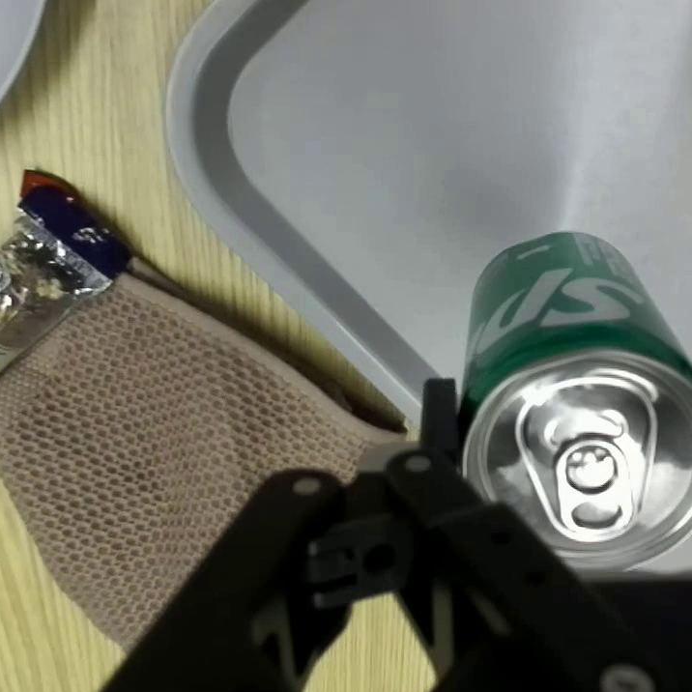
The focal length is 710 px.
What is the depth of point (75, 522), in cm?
30.9
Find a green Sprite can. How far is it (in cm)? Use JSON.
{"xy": [588, 421], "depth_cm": 14.6}
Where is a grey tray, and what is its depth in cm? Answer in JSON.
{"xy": [408, 131], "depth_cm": 28.1}
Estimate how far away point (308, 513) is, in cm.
10.8
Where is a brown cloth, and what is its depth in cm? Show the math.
Pixel: (146, 417)
Opposite edges: (31, 534), (268, 351)
Apparent size = √((268 − 31)² + (534 − 351)²) = 299 px
Actual size ≈ 13.3 cm
Distance from the camera = focal length × actual size ÷ apparent size = 710 × 13.3 ÷ 299 = 31.6 cm
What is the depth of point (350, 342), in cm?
30.2
